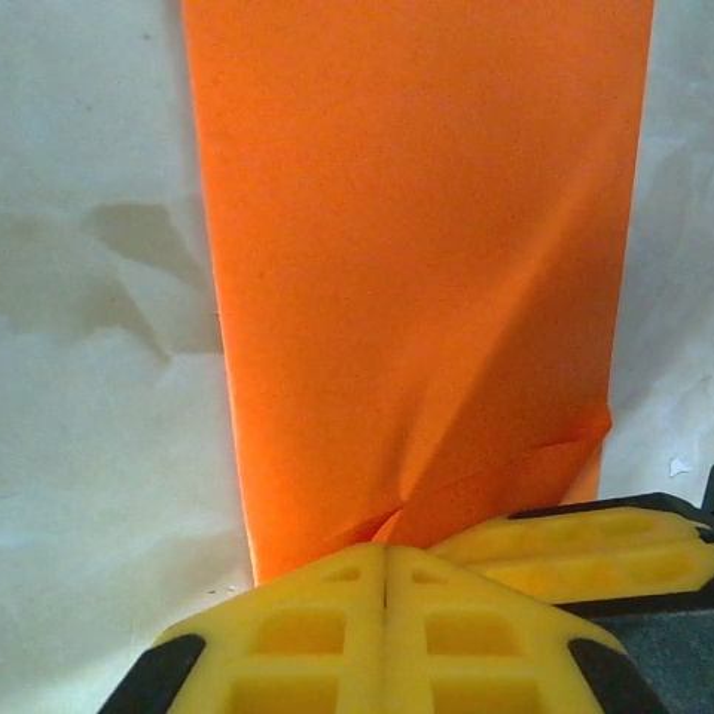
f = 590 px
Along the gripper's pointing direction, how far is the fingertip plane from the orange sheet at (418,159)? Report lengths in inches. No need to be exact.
Along the tool axis, the orange sheet at (418,159) sits beyond the tool tip by 1 inch.
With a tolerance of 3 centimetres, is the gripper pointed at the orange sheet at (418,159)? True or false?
False
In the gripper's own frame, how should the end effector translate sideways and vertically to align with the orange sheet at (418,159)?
The in-plane displacement from the gripper axis to the orange sheet at (418,159) amounts to 0.5 centimetres to the right and 6.0 centimetres up.
